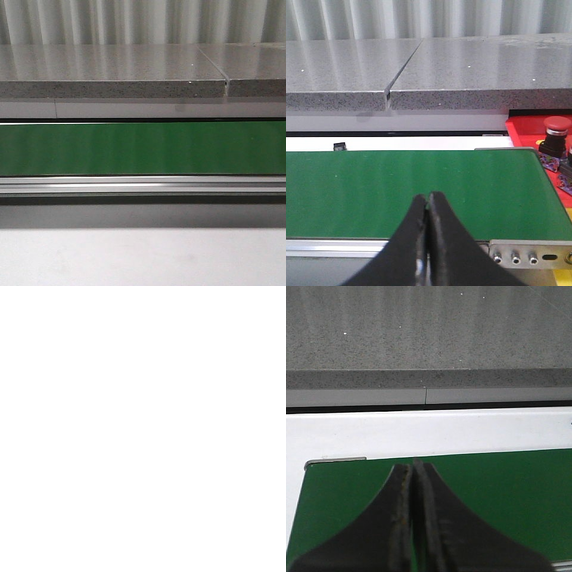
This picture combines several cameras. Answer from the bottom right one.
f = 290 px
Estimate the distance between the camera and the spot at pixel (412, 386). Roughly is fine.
0.54 m.
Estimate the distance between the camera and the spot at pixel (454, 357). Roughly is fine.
0.56 m.
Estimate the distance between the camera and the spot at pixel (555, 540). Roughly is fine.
0.32 m.
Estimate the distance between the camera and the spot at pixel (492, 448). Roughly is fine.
0.52 m.
